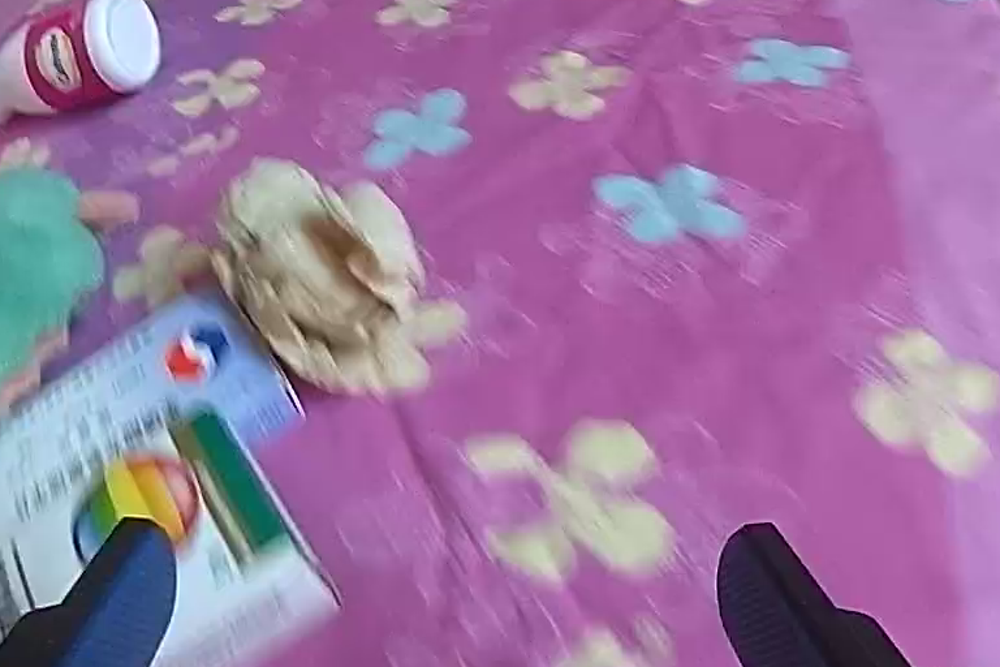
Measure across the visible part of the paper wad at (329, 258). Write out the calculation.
Real size ≈ 5.1 cm
Edge pixels: (300, 379), (347, 187)
Apparent size = √((347 - 300)² + (379 - 187)²) = 198 px
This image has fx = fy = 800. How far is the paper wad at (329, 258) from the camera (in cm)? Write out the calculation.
Distance from the camera = focal length · real size / apparent size = 800 · 5.1 / 198 = 20.6 cm
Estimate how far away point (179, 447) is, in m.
0.18
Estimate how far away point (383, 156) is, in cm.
27.4
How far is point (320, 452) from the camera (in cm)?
20.2
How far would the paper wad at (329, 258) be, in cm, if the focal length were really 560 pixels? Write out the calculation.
Distance from the camera = focal length · real size / apparent size = 560 · 5.1 / 198 = 14.4 cm
